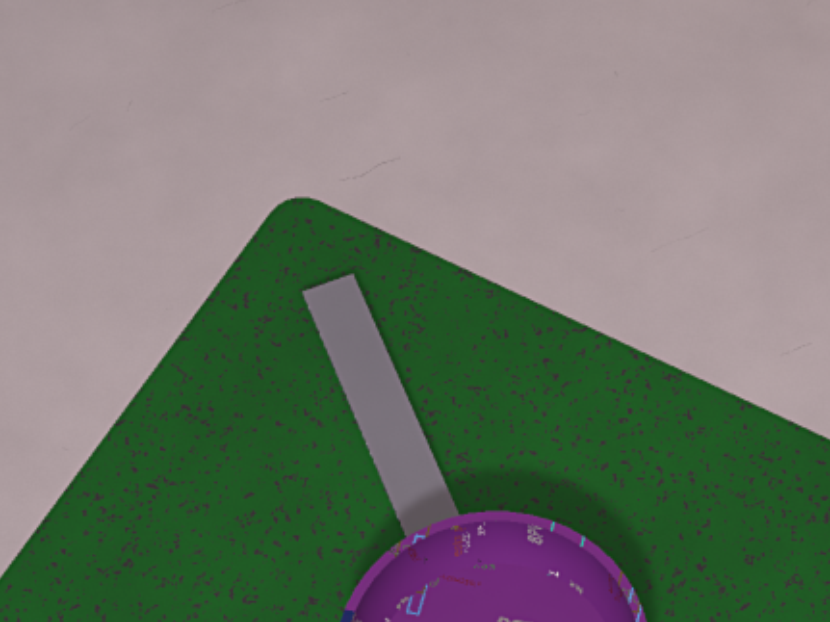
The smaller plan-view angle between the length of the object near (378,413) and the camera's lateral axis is 69°.
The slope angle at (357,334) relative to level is 0°.
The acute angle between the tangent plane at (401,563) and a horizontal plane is 79°.
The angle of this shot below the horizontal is 59°.
